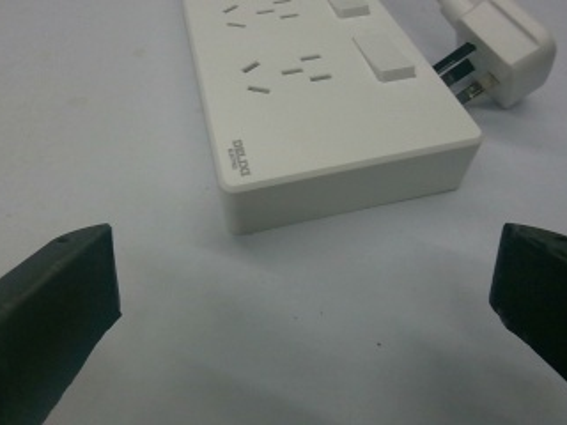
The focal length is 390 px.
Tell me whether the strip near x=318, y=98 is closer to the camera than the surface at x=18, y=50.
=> yep
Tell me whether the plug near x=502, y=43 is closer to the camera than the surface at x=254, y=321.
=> nope
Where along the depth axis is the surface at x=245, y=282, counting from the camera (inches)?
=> Depth: 4.8 in.
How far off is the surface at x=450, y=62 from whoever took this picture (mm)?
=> Roughly 162 mm.
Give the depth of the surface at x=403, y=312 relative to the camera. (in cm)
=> Approximately 11.8 cm.
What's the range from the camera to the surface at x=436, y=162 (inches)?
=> Close to 5.0 in.
